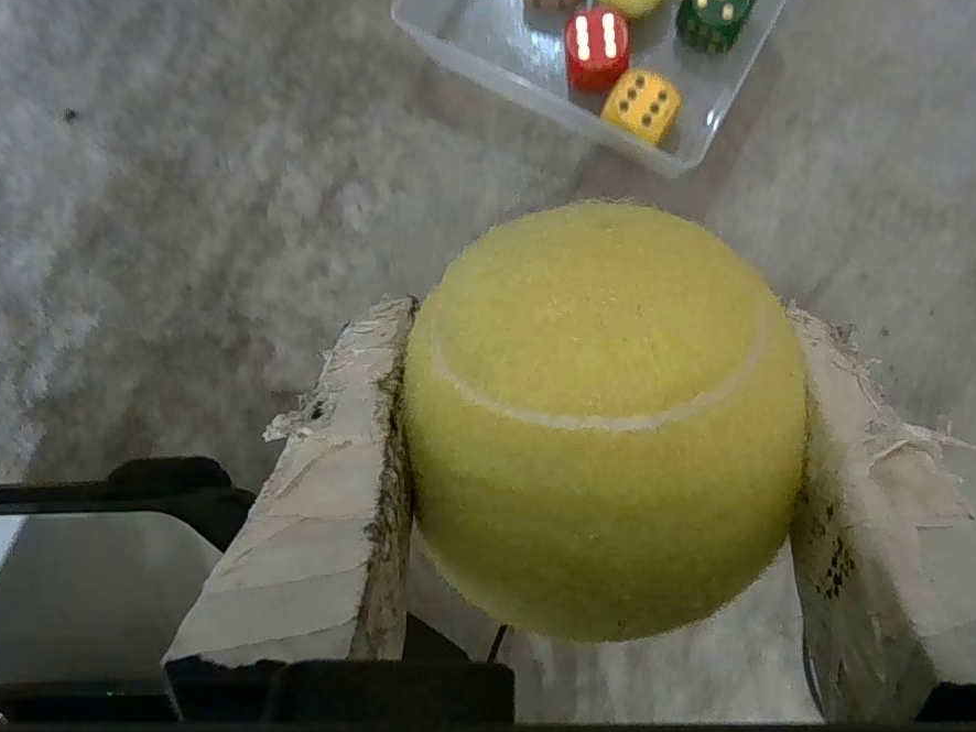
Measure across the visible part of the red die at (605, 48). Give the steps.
Actual size ≈ 4.8 cm
Edges: (565, 48), (628, 48)
Size in the image = 628 - 565 = 63 px
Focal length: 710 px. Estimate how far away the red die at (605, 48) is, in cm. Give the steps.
Distance = focal length * actual size / size in the image = 710 * 4.8 / 63 = 54.1 cm
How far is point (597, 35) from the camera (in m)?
0.54
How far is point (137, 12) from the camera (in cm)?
62.3
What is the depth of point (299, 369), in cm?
61.2
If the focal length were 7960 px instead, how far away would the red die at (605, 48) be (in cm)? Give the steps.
Distance = focal length * actual size / size in the image = 7960 * 4.8 / 63 = 606.5 cm
